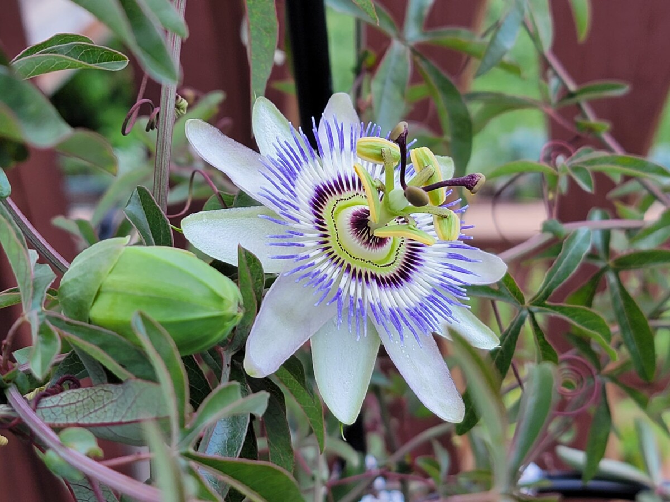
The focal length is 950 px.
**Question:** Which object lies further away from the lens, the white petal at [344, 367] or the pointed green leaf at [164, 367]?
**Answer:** the white petal

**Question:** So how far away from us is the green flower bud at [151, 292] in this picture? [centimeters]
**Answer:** about 20.2 centimeters

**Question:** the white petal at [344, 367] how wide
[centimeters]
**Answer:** about 1.5 centimeters

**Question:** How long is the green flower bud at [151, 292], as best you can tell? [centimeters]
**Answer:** about 3.9 centimeters

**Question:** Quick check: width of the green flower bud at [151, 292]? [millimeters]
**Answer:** about 21 millimeters

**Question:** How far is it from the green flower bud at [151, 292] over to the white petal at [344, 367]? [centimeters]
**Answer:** about 6.2 centimeters

